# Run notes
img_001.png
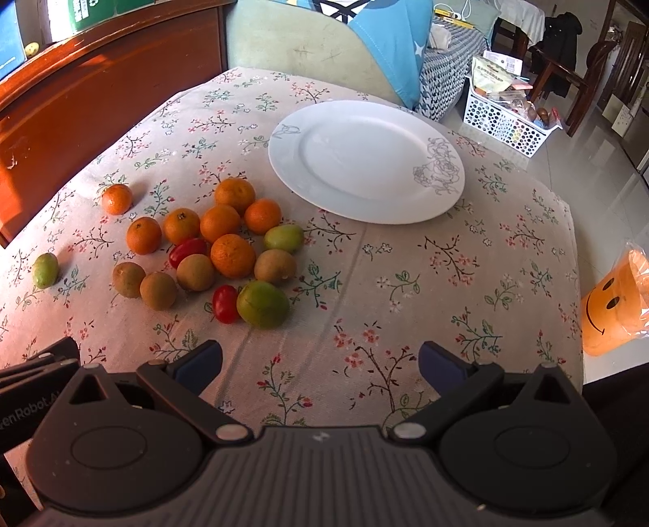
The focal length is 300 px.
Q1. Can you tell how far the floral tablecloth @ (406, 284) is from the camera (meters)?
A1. Roughly 0.223 metres.

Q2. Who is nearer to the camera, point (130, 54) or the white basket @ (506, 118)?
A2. Point (130, 54) is nearer the lens.

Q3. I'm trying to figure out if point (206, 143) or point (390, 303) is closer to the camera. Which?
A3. Point (390, 303), it seems.

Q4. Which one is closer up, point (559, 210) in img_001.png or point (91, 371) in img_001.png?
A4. That would be point (91, 371) in img_001.png.

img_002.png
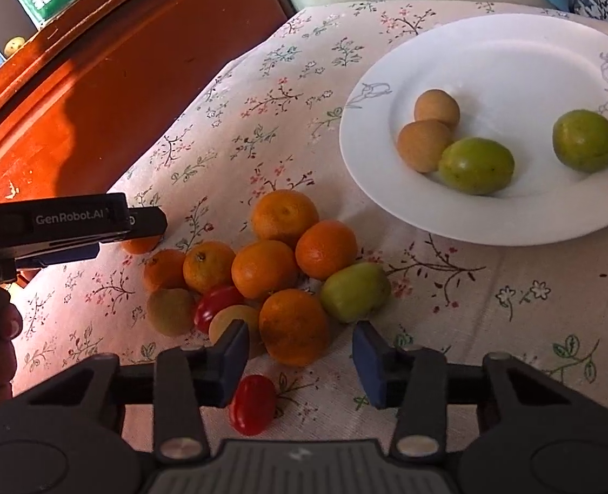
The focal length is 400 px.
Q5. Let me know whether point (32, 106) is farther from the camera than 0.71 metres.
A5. nope

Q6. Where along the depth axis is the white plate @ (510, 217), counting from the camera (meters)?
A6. Somewhere near 0.160 metres.

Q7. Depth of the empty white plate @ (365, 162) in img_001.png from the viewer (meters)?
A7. About 0.289 metres from the camera.

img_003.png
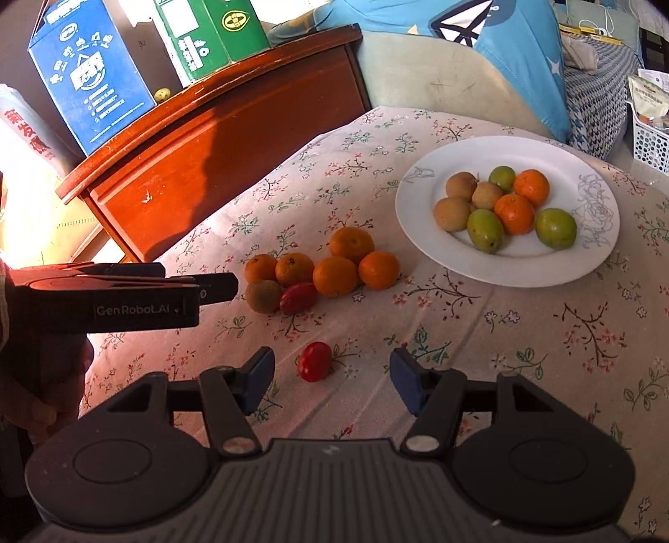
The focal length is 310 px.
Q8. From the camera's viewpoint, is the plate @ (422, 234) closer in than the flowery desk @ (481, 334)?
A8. nope

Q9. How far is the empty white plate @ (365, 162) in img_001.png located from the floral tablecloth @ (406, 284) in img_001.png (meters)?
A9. Just about 0.139 metres.

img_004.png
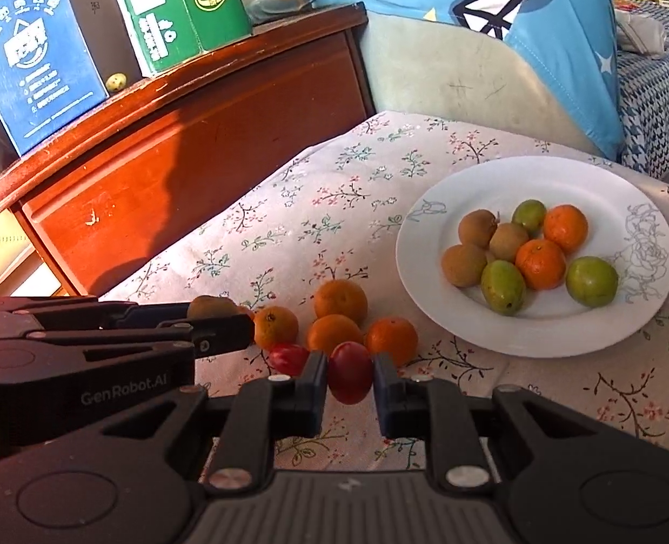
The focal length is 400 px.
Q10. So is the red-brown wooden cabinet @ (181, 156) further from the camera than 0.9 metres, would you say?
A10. nope

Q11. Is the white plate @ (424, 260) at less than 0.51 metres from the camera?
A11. yep

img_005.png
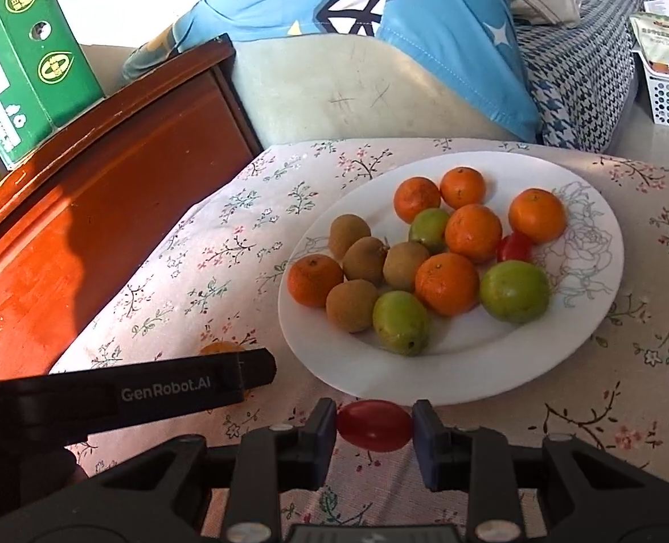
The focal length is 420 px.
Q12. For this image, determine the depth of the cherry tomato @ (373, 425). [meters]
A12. Approximately 0.128 metres.

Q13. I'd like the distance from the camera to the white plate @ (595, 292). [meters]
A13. It's 0.172 metres away.

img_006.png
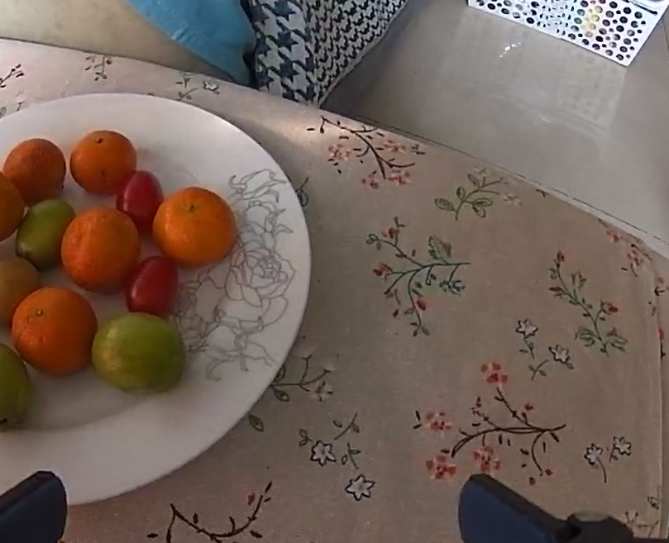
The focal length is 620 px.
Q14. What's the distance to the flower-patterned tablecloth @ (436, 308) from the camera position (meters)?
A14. It's about 0.257 metres away.

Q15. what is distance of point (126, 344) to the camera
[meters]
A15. It's 0.196 metres away.

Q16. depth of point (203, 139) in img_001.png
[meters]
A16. I'd estimate 0.311 metres.

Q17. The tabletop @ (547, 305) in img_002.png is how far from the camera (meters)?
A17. Estimated at 0.141 metres.

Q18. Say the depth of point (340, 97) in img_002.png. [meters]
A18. Looks like 0.285 metres.

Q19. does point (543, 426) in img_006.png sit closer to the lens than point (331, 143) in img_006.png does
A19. yep

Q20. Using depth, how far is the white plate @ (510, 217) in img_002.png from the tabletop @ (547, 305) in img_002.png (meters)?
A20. Close to 0.042 metres.

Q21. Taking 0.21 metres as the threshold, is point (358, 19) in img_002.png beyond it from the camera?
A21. yep

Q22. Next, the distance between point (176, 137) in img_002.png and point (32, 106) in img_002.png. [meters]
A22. It's about 0.148 metres.

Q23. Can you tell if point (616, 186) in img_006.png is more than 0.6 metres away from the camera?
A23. yep

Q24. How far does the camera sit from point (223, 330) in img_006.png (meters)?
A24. 0.226 metres or so.

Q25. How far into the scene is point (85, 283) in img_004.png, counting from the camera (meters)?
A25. 0.385 metres from the camera.

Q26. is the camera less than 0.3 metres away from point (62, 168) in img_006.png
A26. yep

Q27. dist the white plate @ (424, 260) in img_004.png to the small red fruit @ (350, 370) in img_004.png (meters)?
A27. 0.157 metres or so.

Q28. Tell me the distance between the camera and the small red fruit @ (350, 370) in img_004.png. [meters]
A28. The depth is 0.132 metres.

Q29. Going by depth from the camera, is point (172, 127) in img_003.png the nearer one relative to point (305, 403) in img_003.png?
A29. nope

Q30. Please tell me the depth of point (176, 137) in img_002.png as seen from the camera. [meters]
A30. Somewhere near 0.363 metres.

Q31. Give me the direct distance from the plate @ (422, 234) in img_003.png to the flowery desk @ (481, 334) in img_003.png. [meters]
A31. Estimated: 0.091 metres.

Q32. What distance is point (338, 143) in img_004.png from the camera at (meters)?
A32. Estimated at 0.476 metres.

